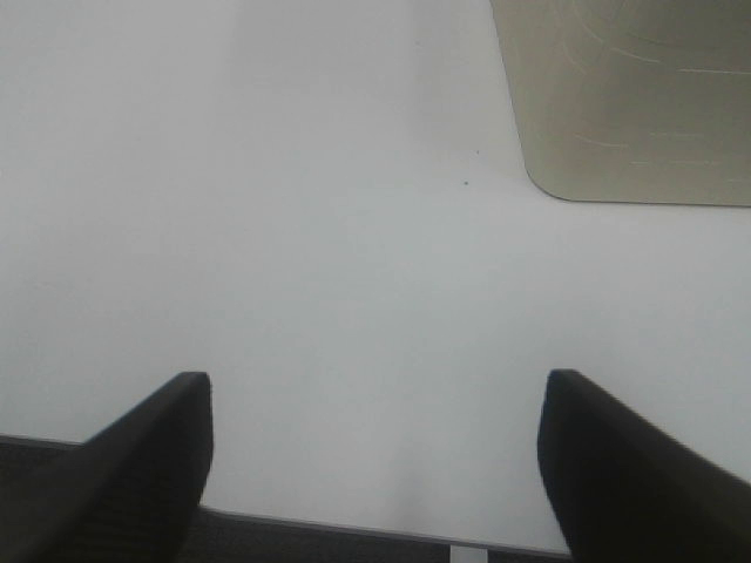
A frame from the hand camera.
**Straight-line distance, gripper fingertips to the beige box near (634,94)? In metres, please. Round it. Number only.**
0.29

